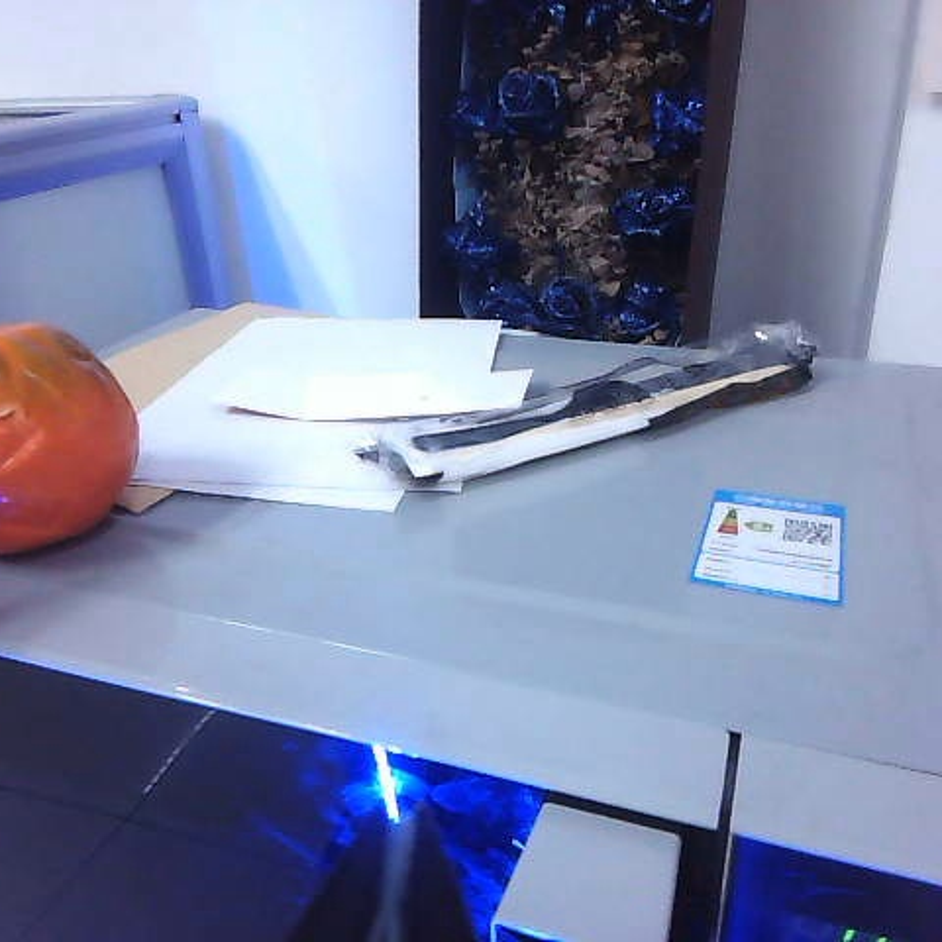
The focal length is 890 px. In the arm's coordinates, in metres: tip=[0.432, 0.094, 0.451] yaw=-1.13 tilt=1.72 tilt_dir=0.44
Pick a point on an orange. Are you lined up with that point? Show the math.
Orange: pixel (12, 434)
Spot straight below the gripper: below the picture
Error right in the picture ≈ -0.138 m
Error up in the picture ≈ 0.178 m
Picture right, in the arm's axes = (cos(yaw), sin(yaw)) = (cos(-1.13), sin(-1.13)) = (0.427, -0.904)
Picture up, in the arm's axes = (-sin(yaw), cos(yaw)) = (0.904, 0.427)
Move = error right × picture right + error up × picture up = -0.138 × (0.427, -0.904) + 0.178 × (0.904, 0.427) = (0.102, 0.201) m
Target = tip + move = (0.432, 0.094) + (0.102, 0.201) = (0.534, 0.295) m
Length of the move = √(0.102² + 0.201²) = 0.225 m
Lined up (within 0.02 m)? 0.225 ≥ 0.02, so no
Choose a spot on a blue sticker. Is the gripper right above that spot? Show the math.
Blue sticker: pixel (770, 546)
Spot straight below the gripper: below the picture
Error right in the picture ≈ 0.098 m
Error up in the picture ≈ 0.191 m
Picture right, in the arm's axes = (cos(yaw), sin(yaw)) = (cos(-1.13), sin(-1.13)) = (0.427, -0.904)
Picture up, in the arm's axes = (-sin(yaw), cos(yaw)) = (0.904, 0.427)
Move = error right × picture right + error up × picture up = 0.098 × (0.427, -0.904) + 0.191 × (0.904, 0.427) = (0.215, -0.007) m
Target = tip + move = (0.432, 0.094) + (0.215, -0.007) = (0.647, 0.087) m
Length of the move = √(0.215² + (-0.007)²) = 0.215 m
Lined up (within 0.02 m)? 0.215 ≥ 0.02, so no
